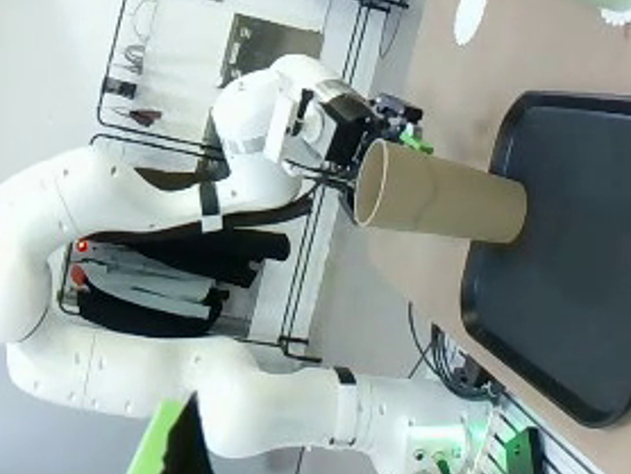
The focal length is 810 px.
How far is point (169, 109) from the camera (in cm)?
444.3
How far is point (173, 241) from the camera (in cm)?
427.8
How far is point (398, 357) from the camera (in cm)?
350.2
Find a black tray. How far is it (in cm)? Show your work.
Position in the image: (568, 302)
Edges: (543, 390), (615, 97)
Size in pixels = sqrt((615 - 543)^2 + (390 - 97)^2) = 302 px
Real size: about 26.4 cm
Distance from the camera = focal length * real size / size in pixels = 810 * 26.4 / 302 = 70.8 cm
